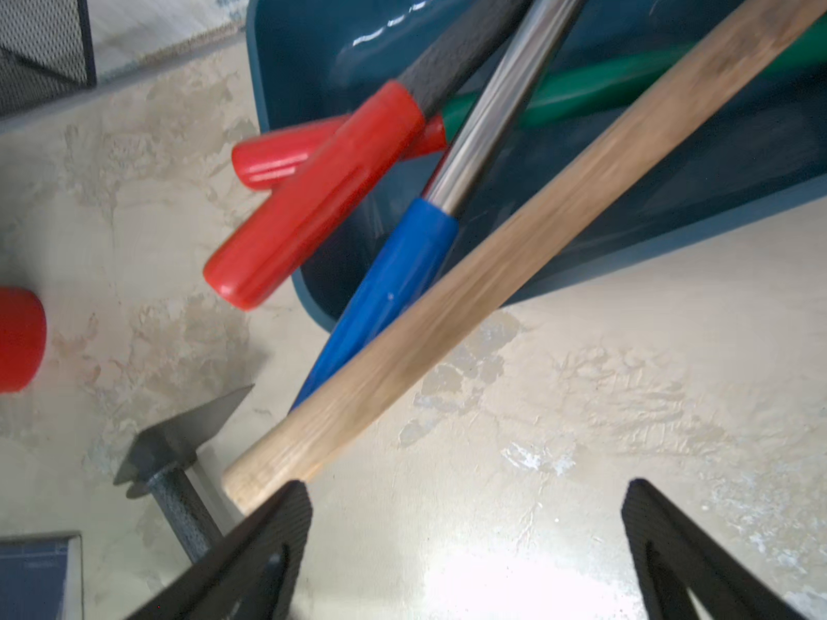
Q1. If only the red grip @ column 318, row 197 can be moved, which way, left or right, should it go in the camera image to line up with the gripper?
A1. Right.

Q2. Reading the picture like a line of English text, which of the speckled grey shaft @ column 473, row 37 or the red grip would you reach first?
A2. The red grip.

Q3. Ranking the objects by how close they appear to the image's bottom edge, closest first, does the speckled grey shaft rank above the red grip?
A3. No.

Q4. In pixel coordinates where y counts downward from the top row, which of the speckled grey shaft or the red grip has the smaller y value?
A4. The speckled grey shaft.

